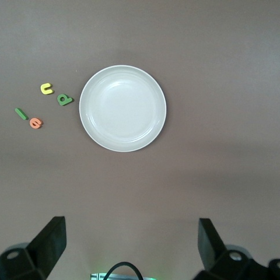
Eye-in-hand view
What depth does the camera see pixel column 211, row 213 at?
Approximately 594 millimetres.

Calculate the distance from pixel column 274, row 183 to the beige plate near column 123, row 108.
Approximately 434 millimetres.

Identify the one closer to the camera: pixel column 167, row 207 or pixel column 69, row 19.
Pixel column 69, row 19.

